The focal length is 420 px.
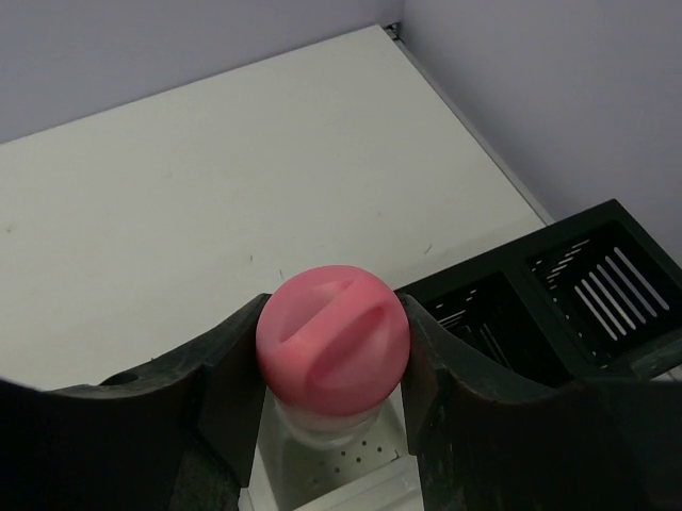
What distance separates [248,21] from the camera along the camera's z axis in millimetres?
537

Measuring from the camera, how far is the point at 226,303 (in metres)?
0.399

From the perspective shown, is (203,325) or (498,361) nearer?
(498,361)

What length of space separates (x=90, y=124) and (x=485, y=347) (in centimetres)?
53.8

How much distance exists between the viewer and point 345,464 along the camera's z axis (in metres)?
0.305

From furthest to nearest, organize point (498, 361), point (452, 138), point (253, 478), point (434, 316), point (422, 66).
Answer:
1. point (422, 66)
2. point (452, 138)
3. point (498, 361)
4. point (434, 316)
5. point (253, 478)

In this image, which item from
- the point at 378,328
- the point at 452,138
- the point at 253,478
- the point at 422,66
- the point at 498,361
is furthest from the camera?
the point at 422,66

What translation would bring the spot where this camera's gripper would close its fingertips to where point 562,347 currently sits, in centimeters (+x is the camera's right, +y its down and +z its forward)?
(12.6, 3.5, 8.7)

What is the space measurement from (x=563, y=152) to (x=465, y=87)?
17.0 centimetres

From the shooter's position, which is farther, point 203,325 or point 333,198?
point 333,198

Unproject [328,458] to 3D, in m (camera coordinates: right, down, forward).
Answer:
(-0.016, 0.153, 0.308)

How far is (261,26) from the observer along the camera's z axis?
551 mm

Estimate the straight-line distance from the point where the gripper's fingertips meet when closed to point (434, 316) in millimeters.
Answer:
151

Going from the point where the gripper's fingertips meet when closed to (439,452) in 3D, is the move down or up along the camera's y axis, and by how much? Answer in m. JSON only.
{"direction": "down", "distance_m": 0.018}

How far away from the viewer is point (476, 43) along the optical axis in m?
0.486

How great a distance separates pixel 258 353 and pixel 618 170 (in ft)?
1.272

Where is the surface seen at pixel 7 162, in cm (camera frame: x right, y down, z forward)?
(-41.5, -11.0, 50.1)

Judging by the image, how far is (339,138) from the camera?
0.498 meters

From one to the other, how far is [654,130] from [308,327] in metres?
0.358

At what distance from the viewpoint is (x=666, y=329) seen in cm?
27.2

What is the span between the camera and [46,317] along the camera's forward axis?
0.398m

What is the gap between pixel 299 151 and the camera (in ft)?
1.608

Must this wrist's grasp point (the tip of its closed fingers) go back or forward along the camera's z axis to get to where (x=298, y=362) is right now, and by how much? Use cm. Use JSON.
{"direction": "back", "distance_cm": 4.4}

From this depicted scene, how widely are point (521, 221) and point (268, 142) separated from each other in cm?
30.1

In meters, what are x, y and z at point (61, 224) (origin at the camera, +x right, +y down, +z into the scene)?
(-0.316, -0.031, 0.452)

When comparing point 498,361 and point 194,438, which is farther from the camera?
point 498,361

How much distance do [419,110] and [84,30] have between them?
1.298ft
